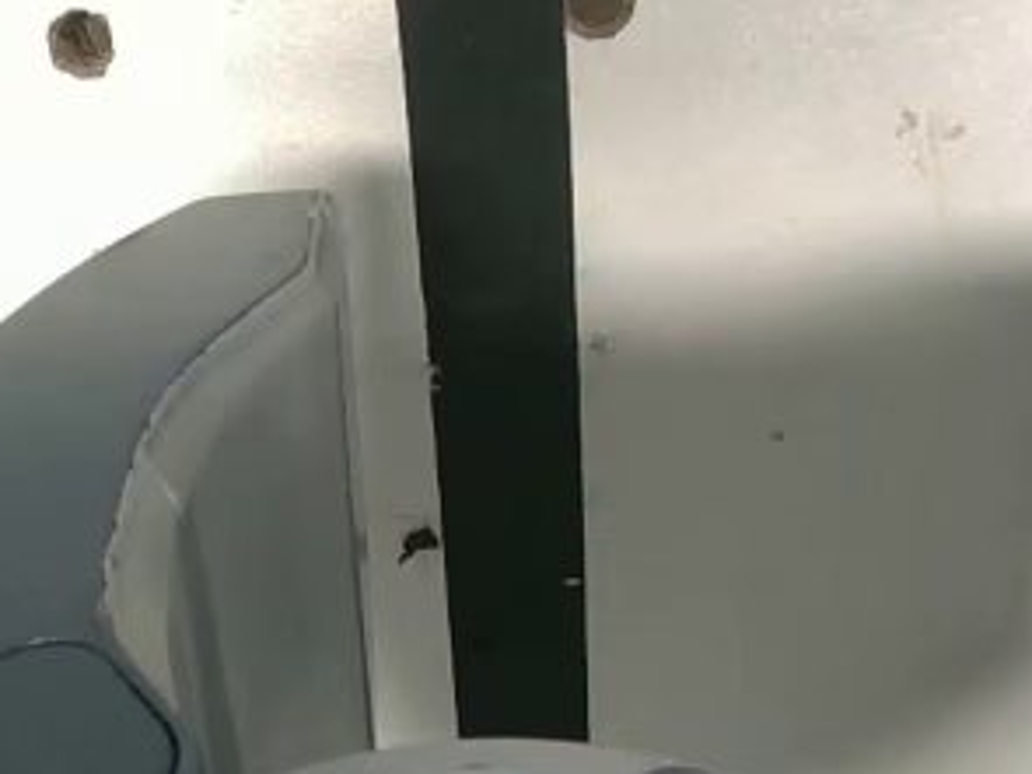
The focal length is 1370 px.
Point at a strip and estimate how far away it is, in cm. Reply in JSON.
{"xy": [495, 334], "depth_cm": 18.2}
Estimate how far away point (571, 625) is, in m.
0.200
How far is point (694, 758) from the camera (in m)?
0.207
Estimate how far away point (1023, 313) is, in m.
0.172
